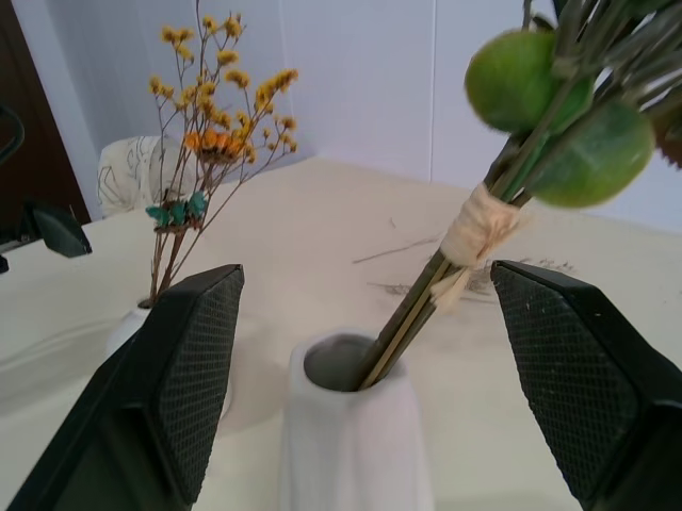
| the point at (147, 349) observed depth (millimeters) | 64 |
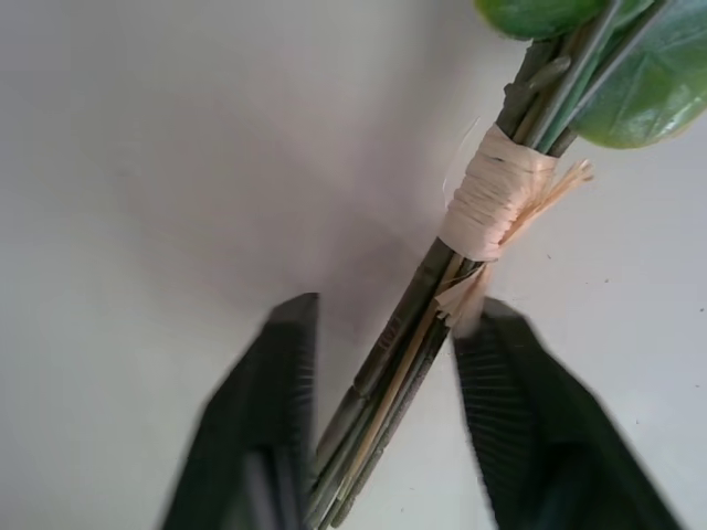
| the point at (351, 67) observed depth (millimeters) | 95 |
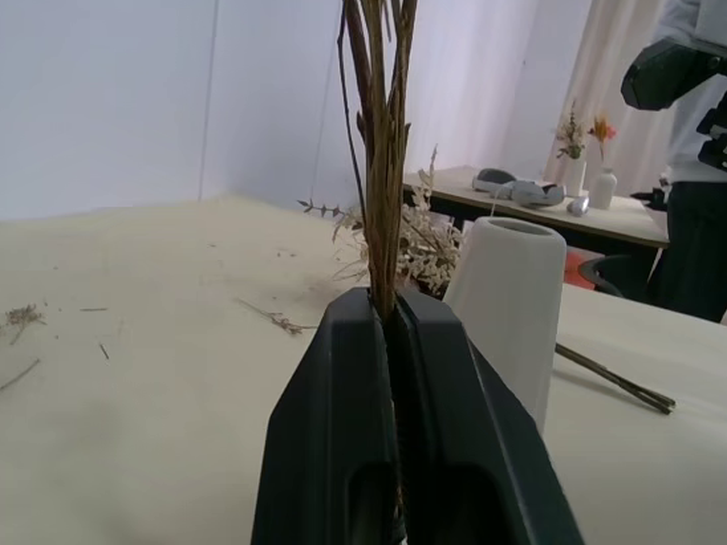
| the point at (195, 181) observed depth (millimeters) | 852 |
